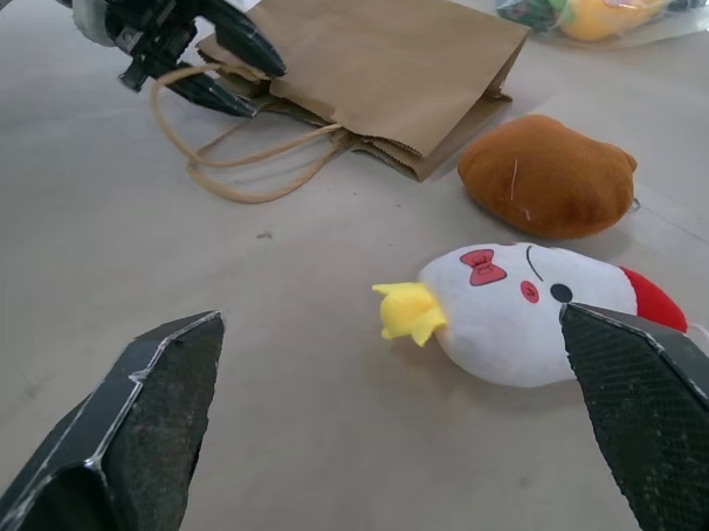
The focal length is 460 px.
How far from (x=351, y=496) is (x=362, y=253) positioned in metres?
0.131

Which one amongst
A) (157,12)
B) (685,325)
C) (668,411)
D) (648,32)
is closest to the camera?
(668,411)

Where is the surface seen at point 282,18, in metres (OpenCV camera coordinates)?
(-0.057, -0.195, 0.364)

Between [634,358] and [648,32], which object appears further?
[648,32]

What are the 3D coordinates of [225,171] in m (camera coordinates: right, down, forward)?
(-0.084, -0.061, 0.299)

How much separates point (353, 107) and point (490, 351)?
0.209 metres

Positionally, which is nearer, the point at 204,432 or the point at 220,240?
the point at 204,432

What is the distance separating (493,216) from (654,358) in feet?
0.751

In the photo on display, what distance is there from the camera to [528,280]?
0.184 meters

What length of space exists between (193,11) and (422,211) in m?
0.197

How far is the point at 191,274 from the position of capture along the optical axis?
240mm

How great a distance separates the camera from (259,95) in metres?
0.349

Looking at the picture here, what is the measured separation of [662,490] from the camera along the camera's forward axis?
0.227ft

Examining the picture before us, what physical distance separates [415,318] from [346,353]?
0.139 ft

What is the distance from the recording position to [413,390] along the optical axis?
0.668 feet

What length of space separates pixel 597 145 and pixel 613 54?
31.7cm

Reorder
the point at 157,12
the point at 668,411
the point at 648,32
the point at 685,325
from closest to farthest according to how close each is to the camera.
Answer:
1. the point at 668,411
2. the point at 685,325
3. the point at 157,12
4. the point at 648,32

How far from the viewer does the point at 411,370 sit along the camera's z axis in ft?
0.690

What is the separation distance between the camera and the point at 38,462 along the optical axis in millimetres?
56

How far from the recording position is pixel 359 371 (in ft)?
0.681

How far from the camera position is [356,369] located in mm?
208

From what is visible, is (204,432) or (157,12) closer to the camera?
(204,432)

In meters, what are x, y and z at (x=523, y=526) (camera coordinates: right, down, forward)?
(0.061, 0.094, 0.164)
